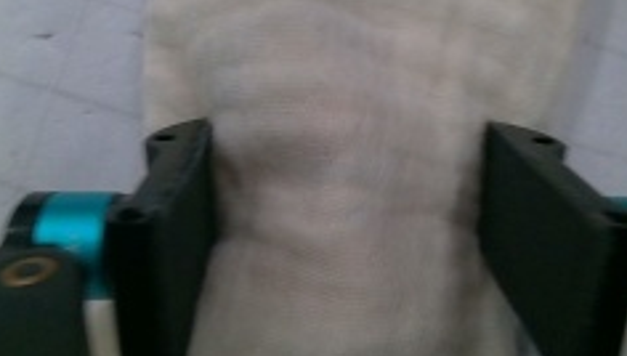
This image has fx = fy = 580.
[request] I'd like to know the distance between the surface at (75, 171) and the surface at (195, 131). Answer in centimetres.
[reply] 3.6 centimetres
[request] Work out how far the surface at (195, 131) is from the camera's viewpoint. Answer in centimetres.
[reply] 8.5 centimetres
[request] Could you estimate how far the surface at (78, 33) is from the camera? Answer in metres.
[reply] 0.109 metres
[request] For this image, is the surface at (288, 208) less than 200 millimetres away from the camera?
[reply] Yes
